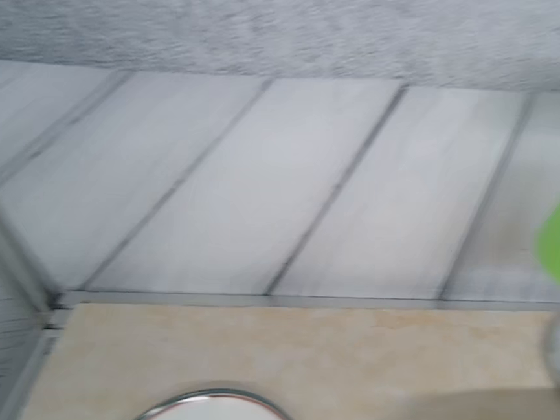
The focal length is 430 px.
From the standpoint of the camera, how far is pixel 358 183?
450 mm

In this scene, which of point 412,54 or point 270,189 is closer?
point 412,54

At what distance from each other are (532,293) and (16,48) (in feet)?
1.897

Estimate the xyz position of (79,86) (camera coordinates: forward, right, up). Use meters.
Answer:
(0.429, -0.160, 0.090)

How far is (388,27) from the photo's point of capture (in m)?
0.384

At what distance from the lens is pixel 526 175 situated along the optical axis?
16.71 inches

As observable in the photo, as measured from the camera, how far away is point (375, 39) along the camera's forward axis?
0.390 meters

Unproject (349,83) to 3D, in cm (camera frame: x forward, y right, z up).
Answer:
(40.6, 6.6, 10.2)

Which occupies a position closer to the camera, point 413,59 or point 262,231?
point 413,59

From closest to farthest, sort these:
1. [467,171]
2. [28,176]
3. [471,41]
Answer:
[471,41]
[467,171]
[28,176]

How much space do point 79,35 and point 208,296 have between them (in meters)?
0.258

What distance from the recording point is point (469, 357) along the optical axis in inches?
16.85

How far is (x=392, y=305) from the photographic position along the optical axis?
19.47 inches

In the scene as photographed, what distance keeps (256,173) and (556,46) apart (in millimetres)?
292

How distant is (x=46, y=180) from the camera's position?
0.472m

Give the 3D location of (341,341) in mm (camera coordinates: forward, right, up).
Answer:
(457, 68, -135)

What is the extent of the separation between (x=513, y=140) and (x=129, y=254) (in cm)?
41.6

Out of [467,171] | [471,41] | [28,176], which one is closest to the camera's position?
[471,41]

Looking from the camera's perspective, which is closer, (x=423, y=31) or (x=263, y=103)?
(x=423, y=31)

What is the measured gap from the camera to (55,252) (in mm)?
516

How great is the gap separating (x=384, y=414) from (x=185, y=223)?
277 mm

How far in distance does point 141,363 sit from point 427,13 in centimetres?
40.4

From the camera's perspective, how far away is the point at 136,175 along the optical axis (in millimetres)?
465
